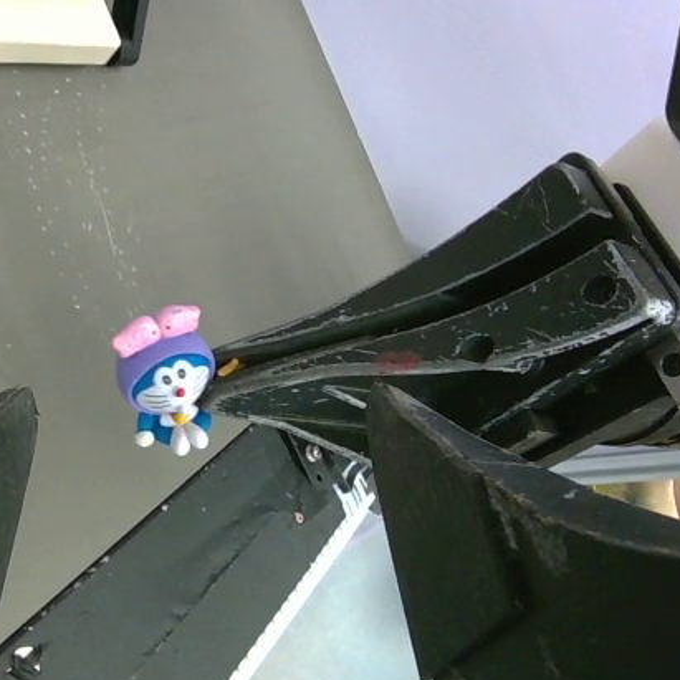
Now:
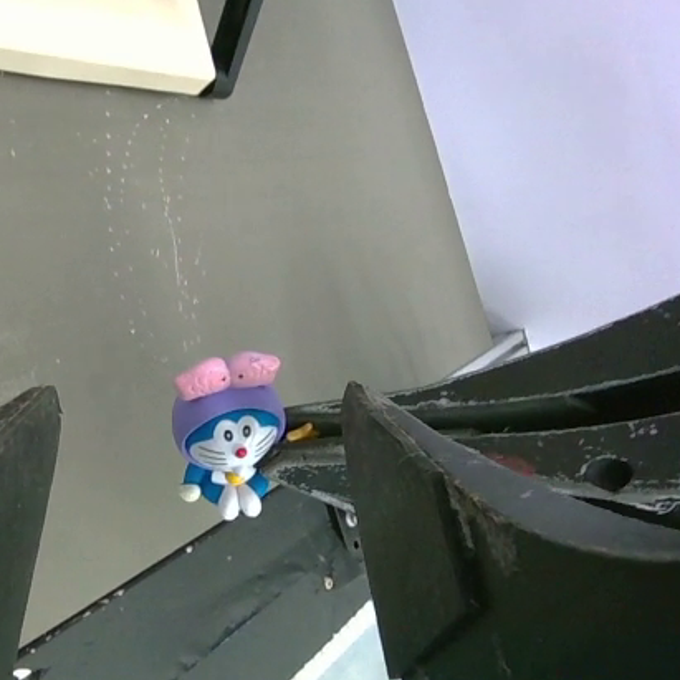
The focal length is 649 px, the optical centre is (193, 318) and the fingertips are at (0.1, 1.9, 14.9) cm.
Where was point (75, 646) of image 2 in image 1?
[70, 617]
